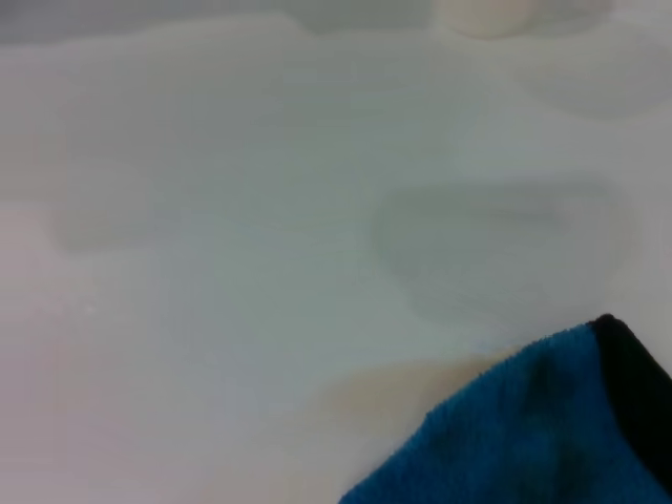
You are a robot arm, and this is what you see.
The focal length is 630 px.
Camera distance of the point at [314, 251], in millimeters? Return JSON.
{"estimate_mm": 222}
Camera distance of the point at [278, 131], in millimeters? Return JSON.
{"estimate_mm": 252}
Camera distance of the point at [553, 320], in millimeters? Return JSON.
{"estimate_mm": 206}
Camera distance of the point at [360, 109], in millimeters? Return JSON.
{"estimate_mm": 258}
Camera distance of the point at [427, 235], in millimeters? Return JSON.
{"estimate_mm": 225}
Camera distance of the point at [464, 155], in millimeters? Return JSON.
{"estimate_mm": 244}
